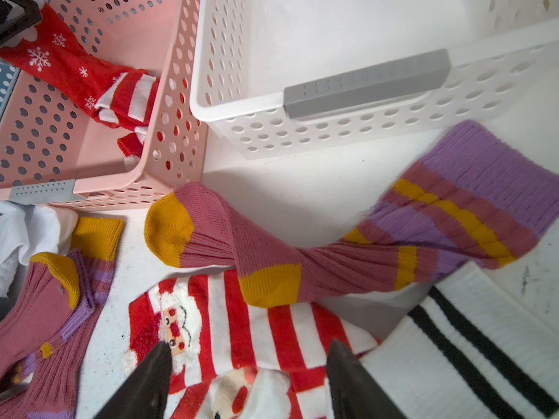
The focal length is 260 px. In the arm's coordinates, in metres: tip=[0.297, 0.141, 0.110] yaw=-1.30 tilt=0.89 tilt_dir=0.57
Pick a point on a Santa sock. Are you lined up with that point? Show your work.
Santa sock: pixel (236, 322)
Going straight down, the gripper lands at: (291, 338)
Gap right in the picture ≈ -0.041 m
Gap up in the picture ≈ 0.008 m
Picture right, in the arm's axes = (cos(yaw), sin(yaw)) = (cos(-1.30), sin(-1.30)) = (0.267, -0.964)
Picture up, in the arm's axes = (-sin(yaw), cos(yaw)) = (0.964, 0.267)
Move = gap right · picture right + gap up · picture up = -0.041 · (0.267, -0.964) + 0.008 · (0.964, 0.267) = (-0.003, 0.042) m
Goal = tip + move = (0.297, 0.141) + (-0.003, 0.042) = (0.294, 0.183) m
Distance to move = √((-0.003)² + 0.042²) = 0.042 m
Lined up (within 0.02 m)? 0.042 ≥ 0.02, so no
